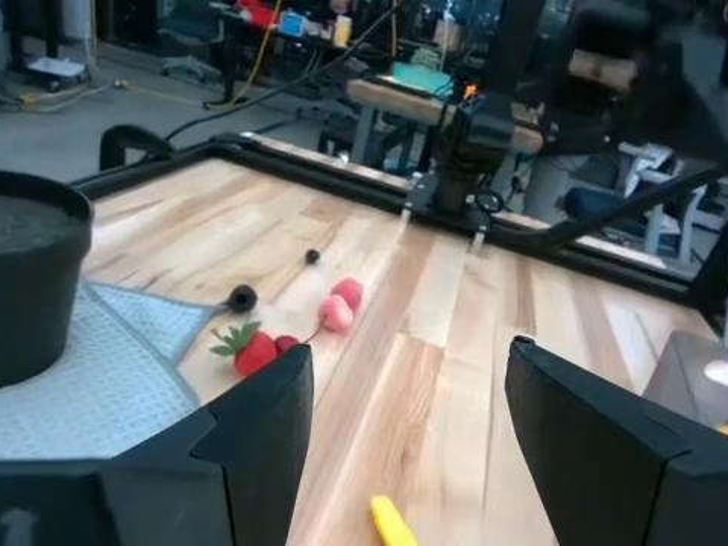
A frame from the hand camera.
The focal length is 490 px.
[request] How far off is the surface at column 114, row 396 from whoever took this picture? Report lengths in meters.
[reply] 0.30 m.
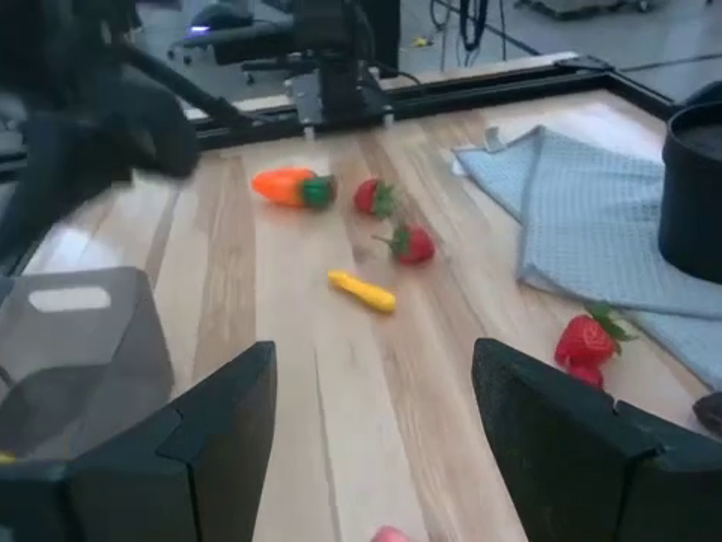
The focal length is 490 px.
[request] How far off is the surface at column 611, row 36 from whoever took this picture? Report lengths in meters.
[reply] 3.77 m.
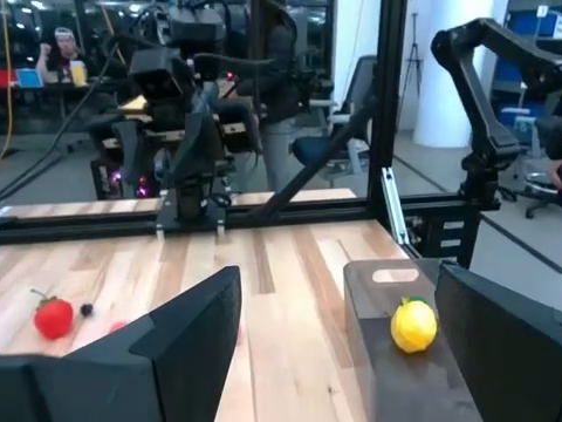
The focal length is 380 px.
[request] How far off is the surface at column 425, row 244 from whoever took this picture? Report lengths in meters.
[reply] 0.80 m.
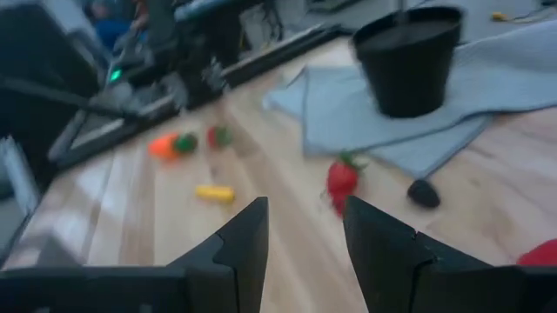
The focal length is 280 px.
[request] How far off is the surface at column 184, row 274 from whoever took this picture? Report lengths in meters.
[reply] 0.04 m.
